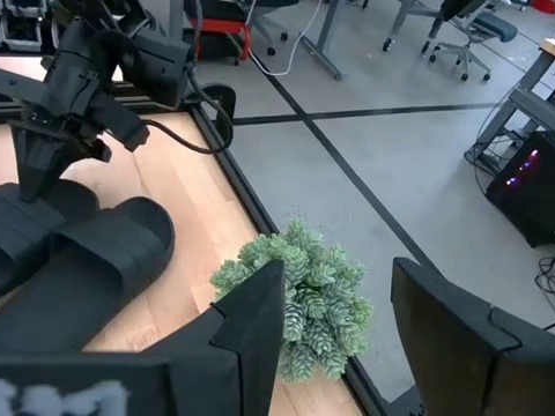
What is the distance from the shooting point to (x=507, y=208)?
2.24 meters

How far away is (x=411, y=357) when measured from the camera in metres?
0.09

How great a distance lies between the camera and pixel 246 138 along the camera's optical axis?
7.055ft

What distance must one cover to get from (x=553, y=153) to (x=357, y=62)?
190.1 centimetres

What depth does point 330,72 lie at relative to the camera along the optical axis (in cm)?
307.1

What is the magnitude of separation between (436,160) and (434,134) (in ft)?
1.15

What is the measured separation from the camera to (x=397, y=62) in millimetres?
3640

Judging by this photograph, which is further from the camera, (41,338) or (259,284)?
(41,338)

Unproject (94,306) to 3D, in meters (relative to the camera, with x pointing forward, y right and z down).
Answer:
(0.378, -0.180, 0.098)

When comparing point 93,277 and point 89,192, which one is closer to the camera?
point 93,277

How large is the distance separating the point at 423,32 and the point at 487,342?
17.724ft

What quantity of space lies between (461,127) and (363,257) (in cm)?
191.7

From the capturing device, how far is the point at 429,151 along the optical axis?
100.91 inches

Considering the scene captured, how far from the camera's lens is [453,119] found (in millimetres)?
3052

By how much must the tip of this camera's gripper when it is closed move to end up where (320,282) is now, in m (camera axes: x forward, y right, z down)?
(0.210, 0.020, 0.045)

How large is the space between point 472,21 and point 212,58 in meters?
2.66

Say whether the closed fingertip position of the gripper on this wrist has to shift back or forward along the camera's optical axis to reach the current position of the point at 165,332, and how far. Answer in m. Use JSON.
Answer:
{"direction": "forward", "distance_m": 0.291}

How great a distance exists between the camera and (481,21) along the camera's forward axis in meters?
3.49

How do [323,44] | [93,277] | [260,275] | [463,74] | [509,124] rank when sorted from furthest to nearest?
[463,74] > [323,44] > [509,124] > [93,277] > [260,275]

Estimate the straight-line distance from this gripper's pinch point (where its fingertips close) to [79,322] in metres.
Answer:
0.34

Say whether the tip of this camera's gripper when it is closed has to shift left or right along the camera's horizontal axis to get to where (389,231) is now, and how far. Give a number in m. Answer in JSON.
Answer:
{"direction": "right", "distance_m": 0.557}

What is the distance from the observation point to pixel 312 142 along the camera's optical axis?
228.4 cm

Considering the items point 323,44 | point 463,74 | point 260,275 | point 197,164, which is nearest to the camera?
point 260,275

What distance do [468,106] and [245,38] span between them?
82.71 inches

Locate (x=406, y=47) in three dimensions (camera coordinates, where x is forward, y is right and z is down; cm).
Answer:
(400.4, 142.1, -175.8)

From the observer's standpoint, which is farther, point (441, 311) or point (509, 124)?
point (509, 124)

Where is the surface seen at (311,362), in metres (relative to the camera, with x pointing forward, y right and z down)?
(0.306, 0.029, 0.128)
